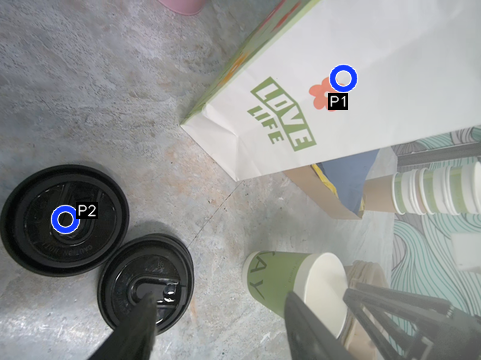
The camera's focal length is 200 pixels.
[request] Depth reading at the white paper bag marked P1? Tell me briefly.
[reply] Roughly 14.0 centimeters from the viewpoint.
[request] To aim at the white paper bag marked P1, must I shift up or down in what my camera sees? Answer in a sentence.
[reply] Go up to aim at the white paper bag marked P1.
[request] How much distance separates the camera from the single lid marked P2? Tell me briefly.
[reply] Roughly 16.3 centimeters from the viewpoint.
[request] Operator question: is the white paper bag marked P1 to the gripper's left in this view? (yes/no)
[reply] no
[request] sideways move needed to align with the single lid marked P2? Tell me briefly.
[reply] Roughly 12.4 centimeters to the left.
